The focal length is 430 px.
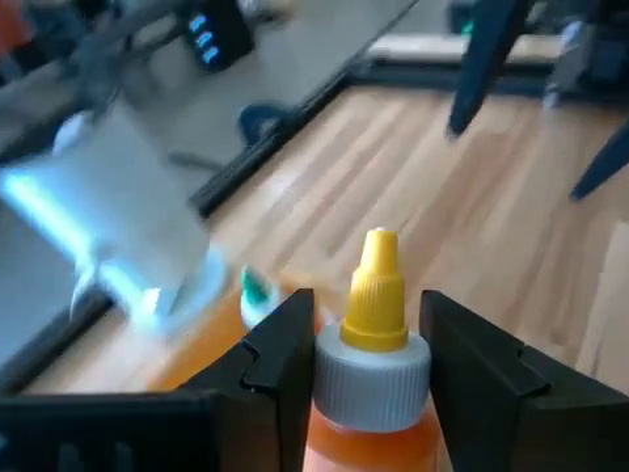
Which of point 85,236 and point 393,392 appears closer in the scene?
point 393,392

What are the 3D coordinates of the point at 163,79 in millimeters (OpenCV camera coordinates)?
(-1216, -1262, 3486)

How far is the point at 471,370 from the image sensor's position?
75 mm

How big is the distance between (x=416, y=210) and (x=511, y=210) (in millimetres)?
95

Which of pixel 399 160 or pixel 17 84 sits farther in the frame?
pixel 17 84

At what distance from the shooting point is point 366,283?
0.089 meters

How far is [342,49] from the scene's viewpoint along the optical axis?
3.128 metres

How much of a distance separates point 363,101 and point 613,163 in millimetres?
563

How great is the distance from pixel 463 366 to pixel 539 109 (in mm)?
548

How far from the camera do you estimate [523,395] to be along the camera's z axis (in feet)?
0.192

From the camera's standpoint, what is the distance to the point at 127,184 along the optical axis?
327 mm

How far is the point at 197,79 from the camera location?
353.3cm

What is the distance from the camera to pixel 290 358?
0.226 feet

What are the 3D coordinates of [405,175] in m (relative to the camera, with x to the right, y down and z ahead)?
(0.108, -0.072, 0.496)

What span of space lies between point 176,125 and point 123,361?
2.780 metres

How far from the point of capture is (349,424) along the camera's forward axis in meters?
0.086

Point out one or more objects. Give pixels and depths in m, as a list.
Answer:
- yellow bottle [374,344]: 0.087 m

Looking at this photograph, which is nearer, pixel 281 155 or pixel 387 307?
pixel 387 307
